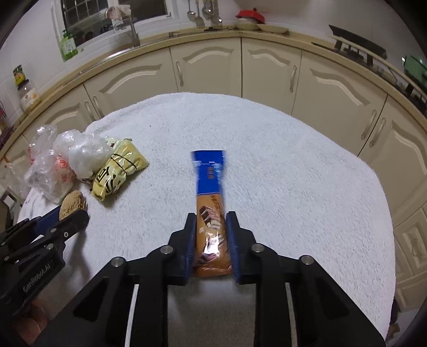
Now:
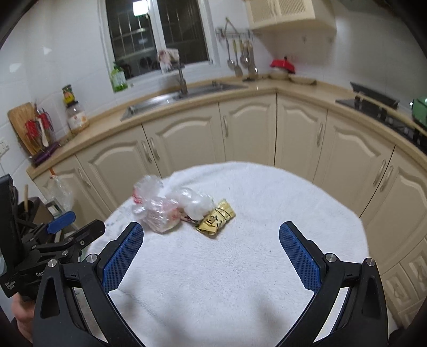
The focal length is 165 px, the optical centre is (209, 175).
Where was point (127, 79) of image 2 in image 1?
[77, 45]
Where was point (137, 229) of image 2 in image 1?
on the gripper
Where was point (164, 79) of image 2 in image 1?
[116, 37]
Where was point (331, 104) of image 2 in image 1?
[306, 45]
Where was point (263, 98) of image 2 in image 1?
[224, 42]
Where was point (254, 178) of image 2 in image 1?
[190, 108]
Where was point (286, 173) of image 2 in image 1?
[243, 100]
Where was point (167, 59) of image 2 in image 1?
[117, 14]
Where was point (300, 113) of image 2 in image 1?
[268, 57]
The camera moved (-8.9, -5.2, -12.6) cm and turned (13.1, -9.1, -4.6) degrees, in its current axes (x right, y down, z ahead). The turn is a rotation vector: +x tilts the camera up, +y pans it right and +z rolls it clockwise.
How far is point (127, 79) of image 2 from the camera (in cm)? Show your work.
Match in image 1: (77, 45)
Lens distortion: too large to triangulate
Estimated depth ≈ 107.5 cm
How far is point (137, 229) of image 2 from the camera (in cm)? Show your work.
Match in image 1: it moves with the camera, so can't triangulate
Estimated depth ≈ 9.7 cm
